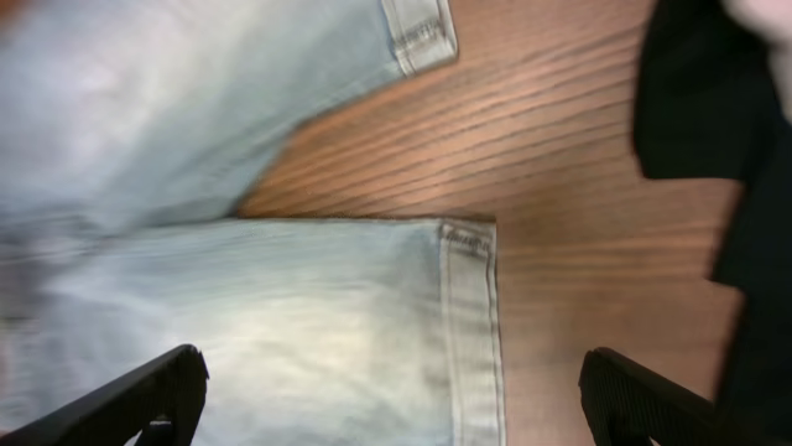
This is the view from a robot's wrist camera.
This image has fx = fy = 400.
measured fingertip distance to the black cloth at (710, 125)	22.8 centimeters.
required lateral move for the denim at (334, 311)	Left.
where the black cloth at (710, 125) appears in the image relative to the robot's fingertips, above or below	Above.
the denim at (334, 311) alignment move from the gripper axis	4.6 centimeters to the left / 12.4 centimeters down.
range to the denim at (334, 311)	31.5 centimeters.
